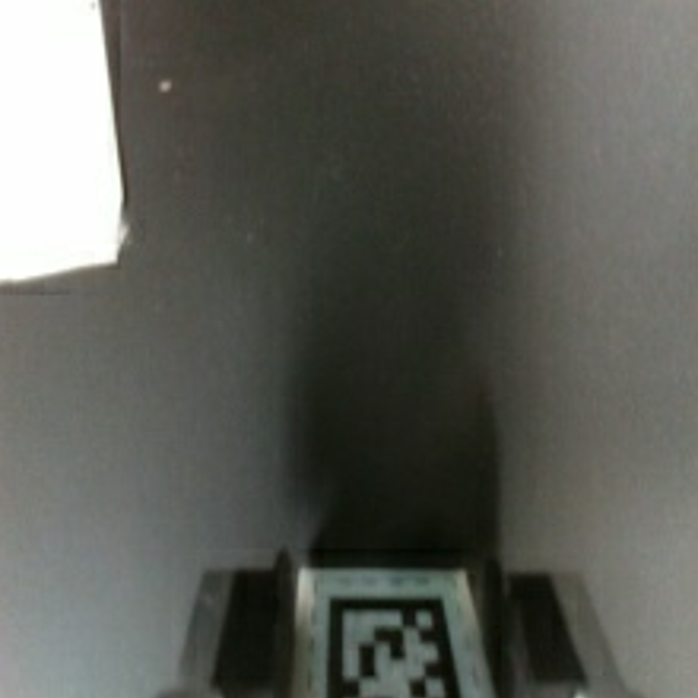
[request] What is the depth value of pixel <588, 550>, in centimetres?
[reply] 9.0
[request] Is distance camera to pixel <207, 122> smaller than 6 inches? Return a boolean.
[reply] true
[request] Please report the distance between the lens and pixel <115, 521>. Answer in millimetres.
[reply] 91
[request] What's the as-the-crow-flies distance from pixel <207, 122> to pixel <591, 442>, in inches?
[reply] 2.8
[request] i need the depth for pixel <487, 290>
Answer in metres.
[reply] 0.083
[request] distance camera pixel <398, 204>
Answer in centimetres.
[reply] 8.1
